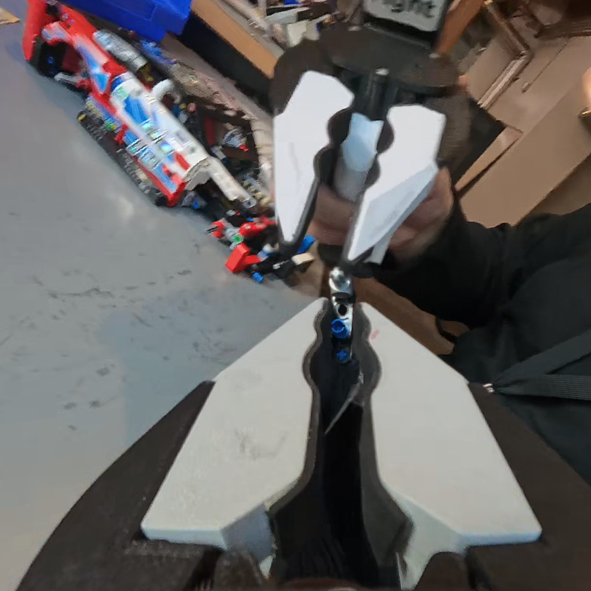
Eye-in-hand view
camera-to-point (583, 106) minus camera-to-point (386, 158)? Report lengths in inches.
174 inches
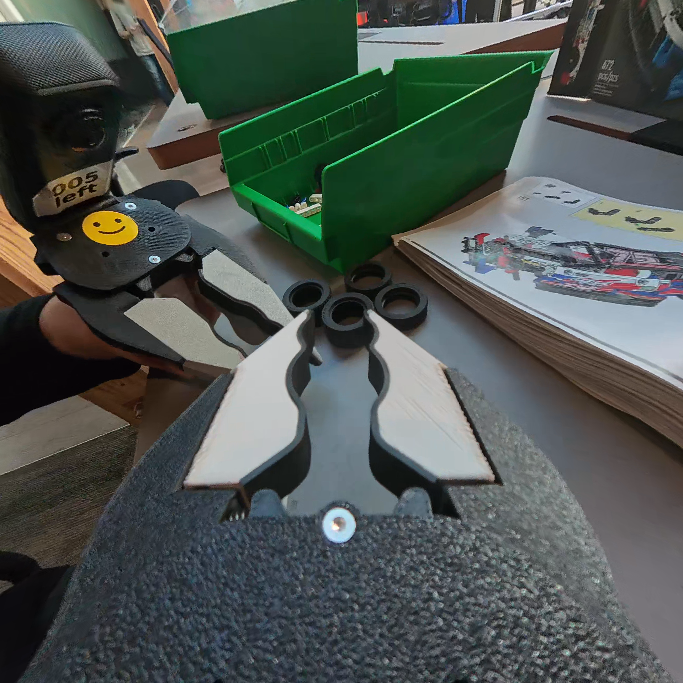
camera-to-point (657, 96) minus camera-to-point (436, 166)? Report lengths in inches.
4 inches
